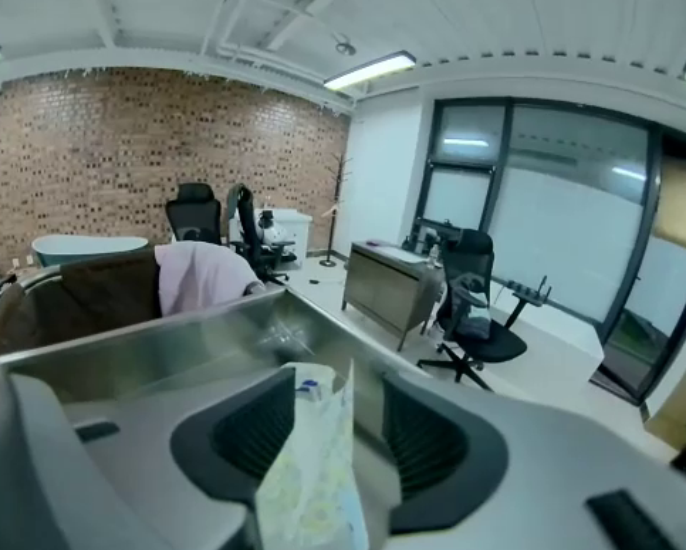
Does the surface at (469, 127) or the surface at (327, 122) sit farther from the camera?
surface at (327, 122)

please estimate depth for the surface at (465, 208)
[metres]
2.33

How far do you reckon the surface at (469, 127) is from the surface at (306, 192) in metres?
2.56

